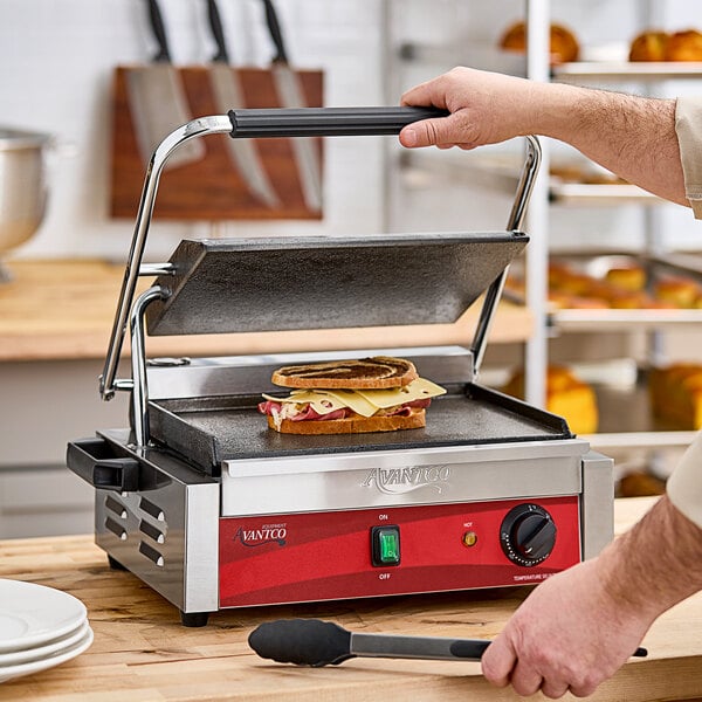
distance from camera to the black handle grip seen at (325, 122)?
1.65 meters

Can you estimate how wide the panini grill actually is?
0.41 meters

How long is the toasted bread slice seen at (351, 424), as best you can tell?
0.12 meters

